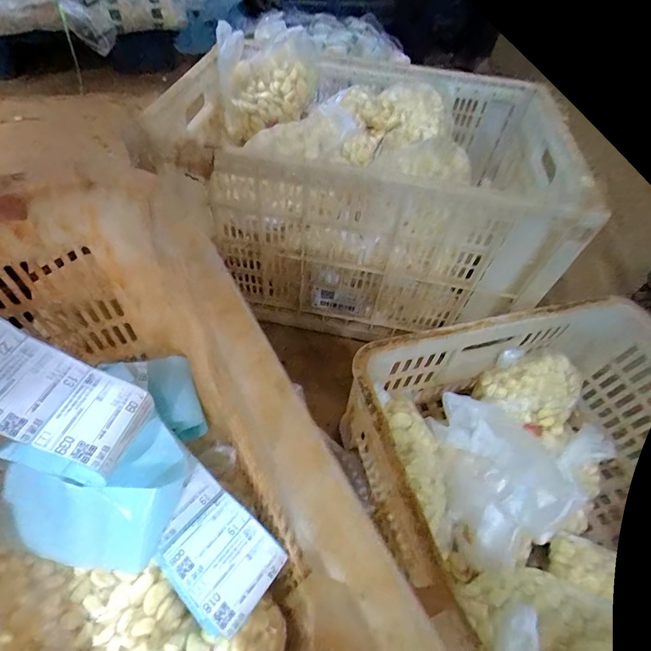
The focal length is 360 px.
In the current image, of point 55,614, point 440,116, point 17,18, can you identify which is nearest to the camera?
point 55,614

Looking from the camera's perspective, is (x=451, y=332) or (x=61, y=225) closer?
(x=61, y=225)

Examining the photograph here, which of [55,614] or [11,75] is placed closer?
[55,614]

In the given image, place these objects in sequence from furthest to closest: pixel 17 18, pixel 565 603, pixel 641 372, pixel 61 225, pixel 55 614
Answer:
pixel 17 18, pixel 641 372, pixel 565 603, pixel 55 614, pixel 61 225

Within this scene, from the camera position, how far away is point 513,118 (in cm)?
66.7

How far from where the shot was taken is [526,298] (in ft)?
1.644

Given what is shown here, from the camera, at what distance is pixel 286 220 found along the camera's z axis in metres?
0.472

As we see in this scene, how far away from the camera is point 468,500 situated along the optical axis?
427mm

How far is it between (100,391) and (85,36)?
1.147 metres

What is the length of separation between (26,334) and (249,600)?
282 millimetres

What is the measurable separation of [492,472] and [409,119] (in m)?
0.472

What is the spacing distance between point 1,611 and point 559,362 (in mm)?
678

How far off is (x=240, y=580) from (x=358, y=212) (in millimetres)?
392

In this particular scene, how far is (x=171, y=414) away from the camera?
38.5 centimetres

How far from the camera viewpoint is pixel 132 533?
31.3 centimetres

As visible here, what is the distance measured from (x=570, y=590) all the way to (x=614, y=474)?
0.215 meters

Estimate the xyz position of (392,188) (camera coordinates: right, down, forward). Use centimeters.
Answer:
(7.4, -15.2, 40.3)

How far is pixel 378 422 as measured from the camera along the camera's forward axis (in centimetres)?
35.5

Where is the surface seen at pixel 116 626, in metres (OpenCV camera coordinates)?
(-0.181, 0.261, 0.315)

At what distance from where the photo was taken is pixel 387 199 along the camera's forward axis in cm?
41.9

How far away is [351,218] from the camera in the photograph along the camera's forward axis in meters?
0.450

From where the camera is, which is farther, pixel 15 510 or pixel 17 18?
pixel 17 18

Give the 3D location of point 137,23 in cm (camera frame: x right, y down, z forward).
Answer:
(-51.1, -82.2, 98.5)
